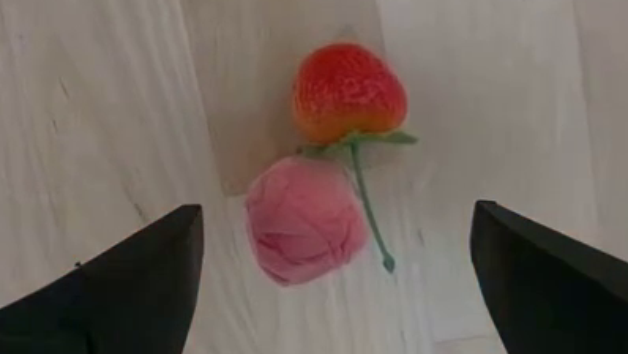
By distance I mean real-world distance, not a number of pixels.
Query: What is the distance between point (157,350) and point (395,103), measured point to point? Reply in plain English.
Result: The distance separating point (157,350) and point (395,103) is roughly 7.1 centimetres.
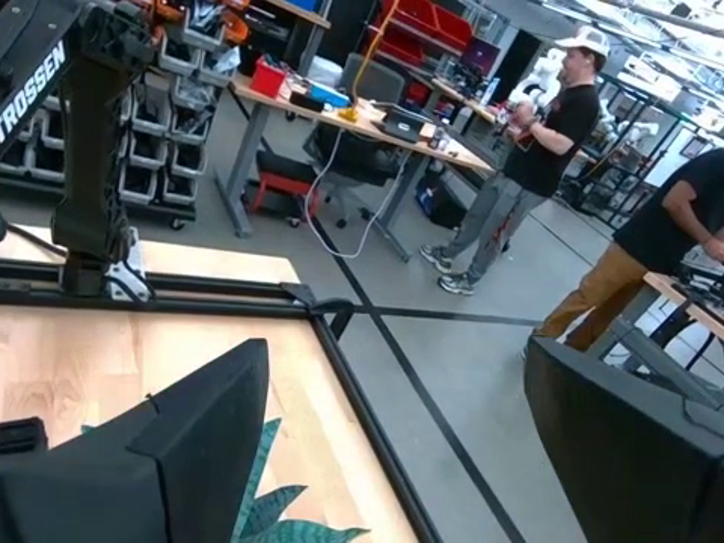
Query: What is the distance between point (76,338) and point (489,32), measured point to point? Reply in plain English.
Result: The distance separating point (76,338) and point (489,32) is roughly 547.8 centimetres.
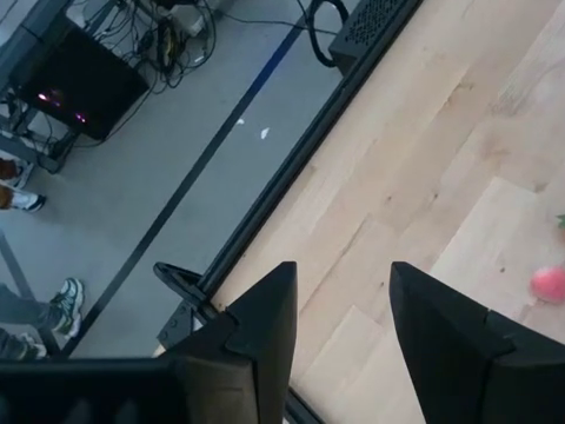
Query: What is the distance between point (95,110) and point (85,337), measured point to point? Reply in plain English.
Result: The distance separating point (95,110) and point (85,337) is roughly 122.9 centimetres.
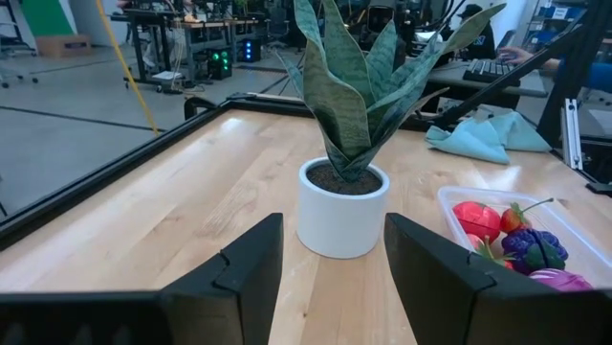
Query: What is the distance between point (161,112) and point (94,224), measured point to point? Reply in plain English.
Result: The distance separating point (161,112) and point (94,224) is roughly 290.9 centimetres.
